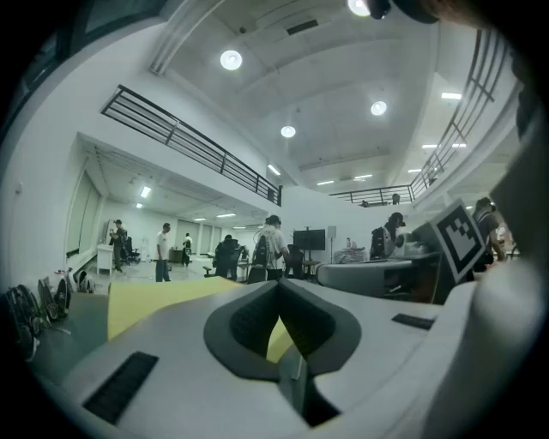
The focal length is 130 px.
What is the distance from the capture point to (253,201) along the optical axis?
3923 millimetres

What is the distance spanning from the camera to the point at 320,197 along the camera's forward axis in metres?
4.661

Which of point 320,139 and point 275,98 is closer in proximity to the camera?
point 275,98

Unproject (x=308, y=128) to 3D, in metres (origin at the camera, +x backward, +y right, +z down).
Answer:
(-4.425, 1.290, -3.541)

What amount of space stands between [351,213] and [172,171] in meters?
4.924

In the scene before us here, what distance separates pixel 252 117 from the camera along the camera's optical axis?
13.101 ft

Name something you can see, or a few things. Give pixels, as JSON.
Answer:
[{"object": "yellow tabletop", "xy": [154, 299]}]

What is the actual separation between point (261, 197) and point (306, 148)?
3482 millimetres

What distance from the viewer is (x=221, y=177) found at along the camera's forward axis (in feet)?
9.601

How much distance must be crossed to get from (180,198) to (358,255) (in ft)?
17.147

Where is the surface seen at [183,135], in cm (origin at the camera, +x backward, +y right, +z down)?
(-221.9, -203.5, -181.6)

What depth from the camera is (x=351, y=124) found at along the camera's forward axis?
3933mm

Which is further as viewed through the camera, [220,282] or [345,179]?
[345,179]

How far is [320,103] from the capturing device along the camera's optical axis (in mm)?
3316

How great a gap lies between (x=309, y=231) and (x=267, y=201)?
1.782m

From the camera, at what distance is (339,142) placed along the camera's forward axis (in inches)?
194.85

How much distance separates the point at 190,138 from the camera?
239.5 centimetres

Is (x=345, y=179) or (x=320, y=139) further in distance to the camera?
(x=345, y=179)
